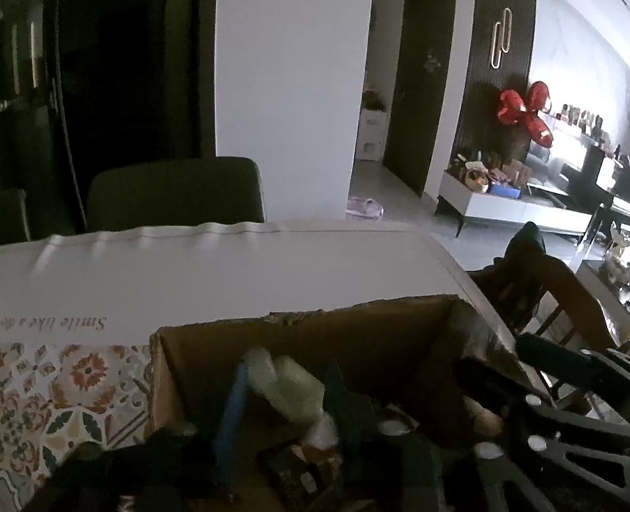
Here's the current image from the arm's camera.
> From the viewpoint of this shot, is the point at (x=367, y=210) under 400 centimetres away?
yes
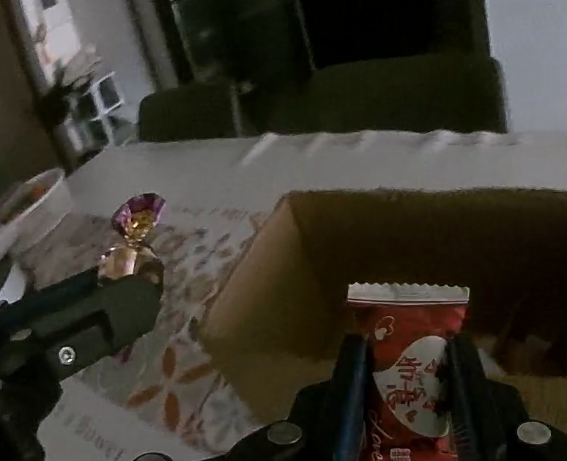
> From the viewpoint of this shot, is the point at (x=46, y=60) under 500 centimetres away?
yes
